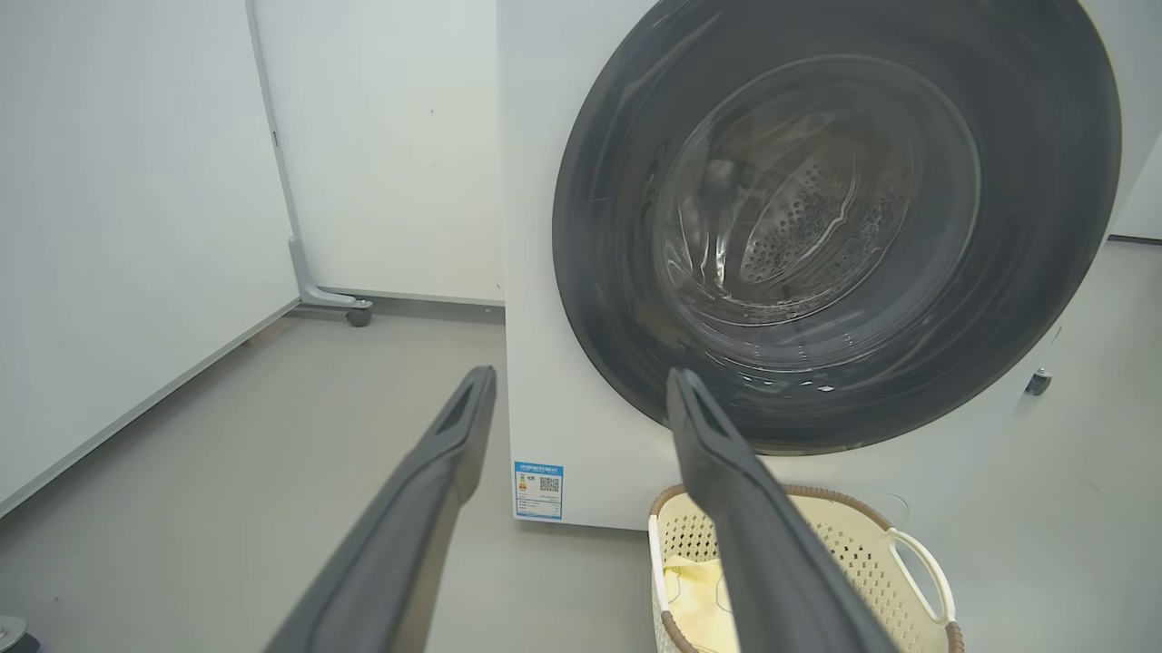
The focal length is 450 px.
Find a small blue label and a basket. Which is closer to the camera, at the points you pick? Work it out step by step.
Small blue label: pixel (538, 479), depth: about 58.1 cm
Basket: pixel (857, 533), depth: about 52.4 cm
Depths: 52.4 < 58.1
Closer to the camera: basket
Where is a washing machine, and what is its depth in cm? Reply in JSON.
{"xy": [821, 178], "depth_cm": 43.6}
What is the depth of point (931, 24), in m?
0.33
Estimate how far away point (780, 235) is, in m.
0.47
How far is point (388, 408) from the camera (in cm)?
85.7
